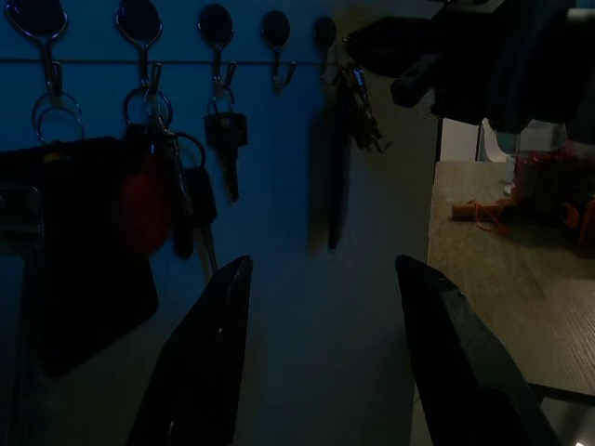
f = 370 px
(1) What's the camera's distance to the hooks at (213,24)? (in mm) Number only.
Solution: 185
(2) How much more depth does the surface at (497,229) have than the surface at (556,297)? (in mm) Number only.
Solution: 207
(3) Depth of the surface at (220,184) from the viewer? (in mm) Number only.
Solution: 210
